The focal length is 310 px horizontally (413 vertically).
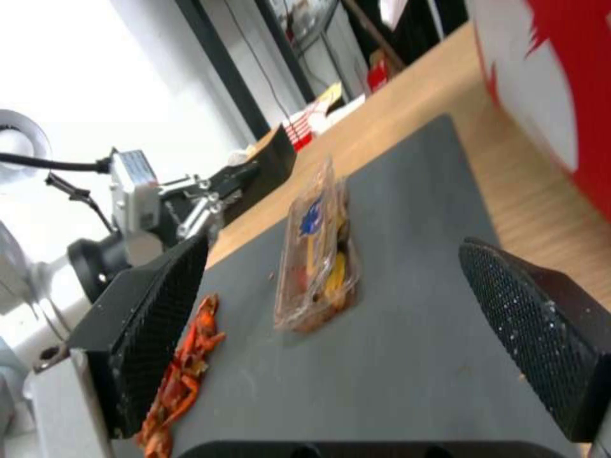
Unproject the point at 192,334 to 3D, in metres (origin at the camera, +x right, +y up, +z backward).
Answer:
(-0.179, -0.123, -0.483)

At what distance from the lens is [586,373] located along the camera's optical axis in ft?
0.226

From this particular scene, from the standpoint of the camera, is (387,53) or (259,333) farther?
(387,53)

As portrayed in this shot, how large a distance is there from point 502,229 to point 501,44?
4.52 inches

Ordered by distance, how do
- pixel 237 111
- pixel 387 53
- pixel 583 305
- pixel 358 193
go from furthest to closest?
1. pixel 387 53
2. pixel 237 111
3. pixel 358 193
4. pixel 583 305

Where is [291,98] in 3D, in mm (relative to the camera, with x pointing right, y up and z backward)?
(-63, 412, -1291)

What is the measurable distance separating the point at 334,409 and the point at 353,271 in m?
0.103

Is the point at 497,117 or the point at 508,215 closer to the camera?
the point at 508,215

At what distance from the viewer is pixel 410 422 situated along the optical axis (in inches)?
8.76

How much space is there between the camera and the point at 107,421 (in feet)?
0.237

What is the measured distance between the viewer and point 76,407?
0.060 metres

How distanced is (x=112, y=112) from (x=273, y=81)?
1.854 feet

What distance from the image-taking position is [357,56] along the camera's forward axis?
2343mm

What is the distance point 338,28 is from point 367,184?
1815 millimetres

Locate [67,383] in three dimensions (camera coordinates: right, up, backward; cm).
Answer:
(-4.8, -2.3, -6.2)

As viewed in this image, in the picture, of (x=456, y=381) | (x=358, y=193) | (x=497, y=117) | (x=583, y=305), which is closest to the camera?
(x=583, y=305)

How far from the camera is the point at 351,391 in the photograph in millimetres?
269

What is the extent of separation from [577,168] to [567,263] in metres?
0.051

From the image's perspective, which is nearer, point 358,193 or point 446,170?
point 446,170

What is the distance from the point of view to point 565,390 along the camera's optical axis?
0.075 m

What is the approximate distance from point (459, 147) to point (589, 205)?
159mm

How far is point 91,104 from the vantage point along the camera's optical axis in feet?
2.712

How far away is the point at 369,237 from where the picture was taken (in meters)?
0.384
